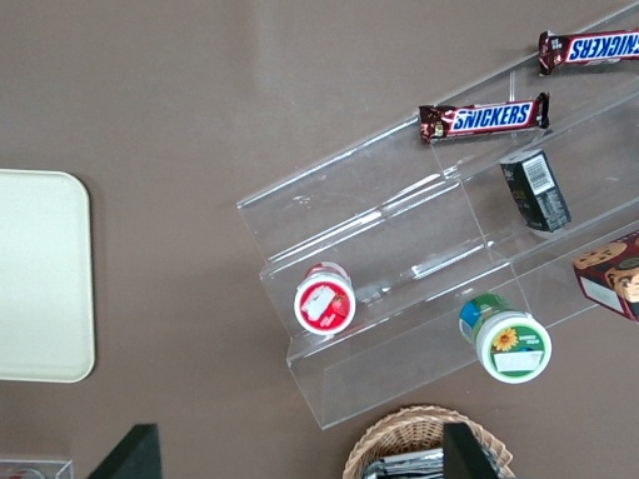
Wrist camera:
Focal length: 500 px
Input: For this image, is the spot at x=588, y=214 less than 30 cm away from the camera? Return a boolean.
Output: false
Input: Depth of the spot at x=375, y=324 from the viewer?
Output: Approximately 54.5 cm.
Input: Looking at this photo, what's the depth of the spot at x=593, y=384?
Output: It's about 57.2 cm away.
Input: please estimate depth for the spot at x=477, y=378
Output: Depth: 58.1 cm.
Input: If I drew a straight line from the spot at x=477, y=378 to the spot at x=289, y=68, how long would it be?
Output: About 41.6 cm apart.
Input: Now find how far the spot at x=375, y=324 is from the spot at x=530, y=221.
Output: It's about 19.4 cm.
